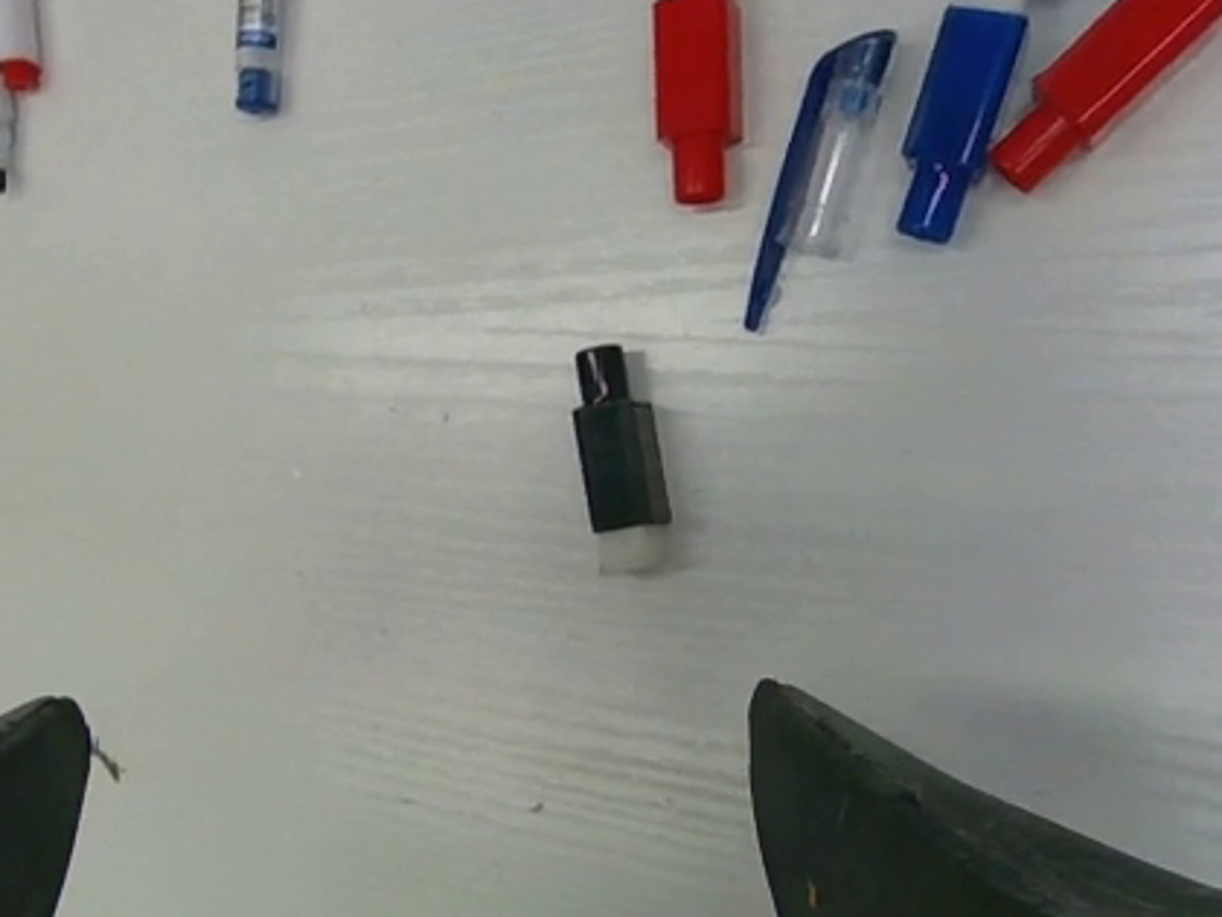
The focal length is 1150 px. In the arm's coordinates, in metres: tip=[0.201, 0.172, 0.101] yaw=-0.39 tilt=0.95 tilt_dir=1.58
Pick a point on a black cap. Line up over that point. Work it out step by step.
Black cap: at (621, 461)
Where the gripper would land: (625, 661)
Gap right in the image ≈ 0.004 m
Gap up in the image ≈ 0.036 m
Image right, in the arm's axes = (cos(yaw), sin(yaw)) = (cos(-0.39), sin(-0.39)) = (0.925, -0.380)
Image up, in the arm's axes = (-sin(yaw), cos(yaw)) = (0.380, 0.925)
Move = gap right * image right + gap up * image up = 0.004 * (0.925, -0.380) + 0.036 * (0.380, 0.925) = (0.017, 0.032) m
Target = tip + move = (0.201, 0.172) + (0.017, 0.032) = (0.218, 0.204) m
Length of the move = sqrt(0.017^2 + 0.032^2) = 0.036 m
Lined up already (within 0.02 m)? 0.036 >= 0.02, so no
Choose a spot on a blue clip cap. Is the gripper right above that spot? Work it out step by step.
Blue clip cap: at (819, 141)
Where the gripper would land: (625, 661)
Gap right in the image ≈ 0.038 m
Gap up in the image ≈ 0.089 m
Image right, in the arm's axes = (cos(yaw), sin(yaw)) = (cos(-0.39), sin(-0.39)) = (0.925, -0.380)
Image up, in the arm's axes = (-sin(yaw), cos(yaw)) = (0.380, 0.925)
Move = gap right * image right + gap up * image up = 0.038 * (0.925, -0.380) + 0.089 * (0.380, 0.925) = (0.069, 0.068) m
Target = tip + move = (0.201, 0.172) + (0.069, 0.068) = (0.270, 0.240) m
Length of the move = sqrt(0.069^2 + 0.068^2) = 0.097 m
Lined up (within 0.02 m)? 0.097 >= 0.02, so no
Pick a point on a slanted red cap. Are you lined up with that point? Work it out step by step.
Slanted red cap: at (1112, 56)
Where the gripper would land: (625, 661)
Gap right in the image ≈ 0.080 m
Gap up in the image ≈ 0.091 m
Image right, in the arm's axes = (cos(yaw), sin(yaw)) = (cos(-0.39), sin(-0.39)) = (0.925, -0.380)
Image up, in the arm's axes = (-sin(yaw), cos(yaw)) = (0.380, 0.925)
Move = gap right * image right + gap up * image up = 0.080 * (0.925, -0.380) + 0.091 * (0.380, 0.925) = (0.109, 0.054) m
Target = tip + move = (0.201, 0.172) + (0.109, 0.054) = (0.310, 0.226) m
Length of the move = sqrt(0.109^2 + 0.054^2) = 0.122 m
Lined up (within 0.02 m)? 0.122 >= 0.02, so no
